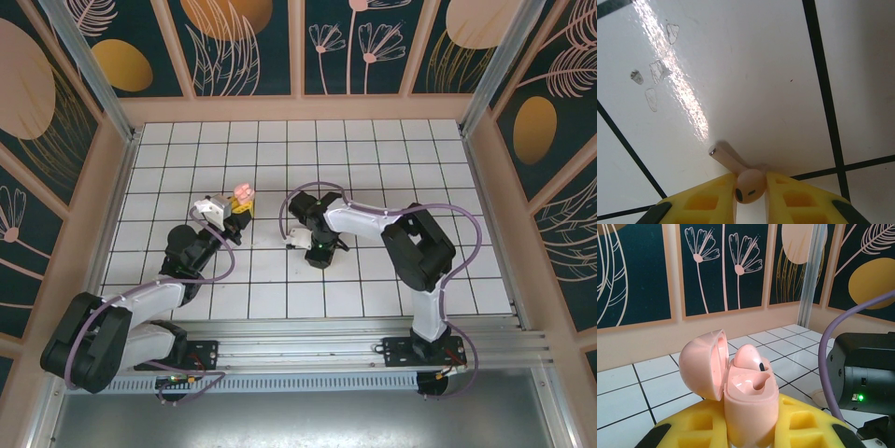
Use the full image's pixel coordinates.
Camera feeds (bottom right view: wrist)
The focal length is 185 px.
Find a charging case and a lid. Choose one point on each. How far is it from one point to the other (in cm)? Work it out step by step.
Charging case: at (751, 404), depth ≈ 5.9 cm
Lid: at (703, 368), depth ≈ 6.1 cm
Offset across the image ≈ 1.9 cm
Depth offset = 6.1 − 5.9 = 0.2 cm
Distance = √(offset across the image² + depth offset²) = √(1.9² + 0.2²) = 1.9 cm
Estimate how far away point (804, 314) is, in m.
0.897
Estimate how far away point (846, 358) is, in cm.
15.2
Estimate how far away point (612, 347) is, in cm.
46.2
